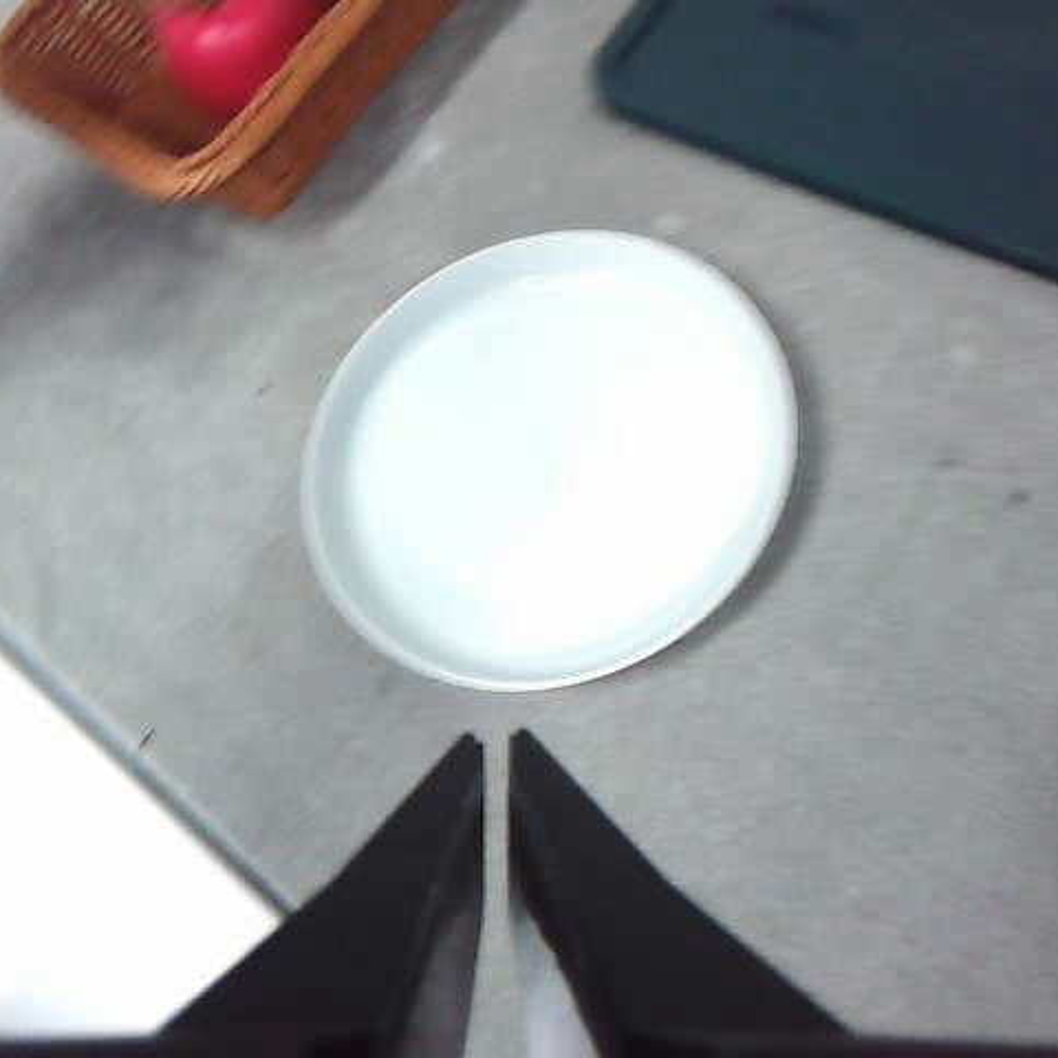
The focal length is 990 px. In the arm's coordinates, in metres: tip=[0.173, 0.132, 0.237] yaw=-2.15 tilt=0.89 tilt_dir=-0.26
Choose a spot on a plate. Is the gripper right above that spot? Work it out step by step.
Plate: at (554, 441)
Spot straight below the gripper: (735, 917)
Error right in the picture ≈ -0.050 m
Error up in the picture ≈ 0.169 m
Picture right, in the arm's axes = (cos(yaw), sin(yaw)) = (cos(-2.15), sin(-2.15)) = (-0.547, -0.837)
Picture up, in the arm's axes = (-sin(yaw), cos(yaw)) = (0.837, -0.547)
Move = error right × picture right + error up × picture up = -0.050 × (-0.547, -0.837) + 0.169 × (0.837, -0.547) = (0.169, -0.051) m
New position = tip + move = (0.173, 0.132) + (0.169, -0.051) = (0.342, 0.081) m
Distance to move = √(0.169² + (-0.051)²) = 0.177 m
Lined up (within 0.02 m)? 0.177 ≥ 0.02, so no
